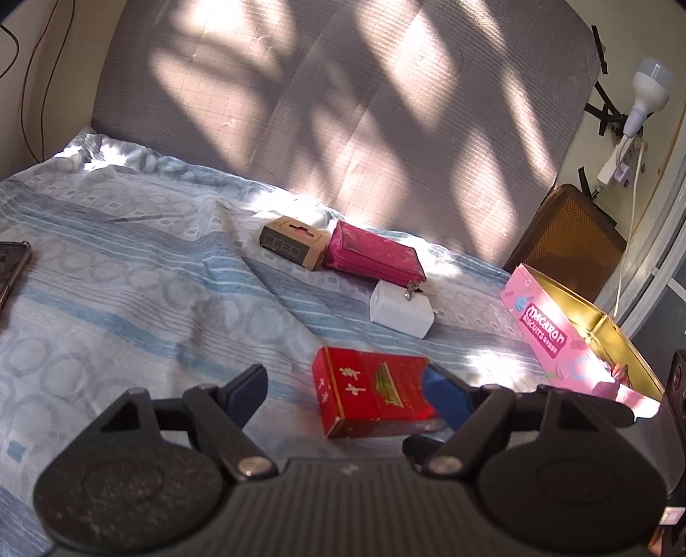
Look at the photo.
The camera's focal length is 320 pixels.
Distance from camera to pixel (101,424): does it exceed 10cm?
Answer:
no
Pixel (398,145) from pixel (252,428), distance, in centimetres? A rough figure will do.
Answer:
42cm
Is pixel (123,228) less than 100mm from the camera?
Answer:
no
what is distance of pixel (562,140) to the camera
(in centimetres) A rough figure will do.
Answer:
45cm
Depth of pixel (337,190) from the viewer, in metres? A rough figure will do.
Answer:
0.48m
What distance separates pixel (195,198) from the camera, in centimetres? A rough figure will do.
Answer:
37cm
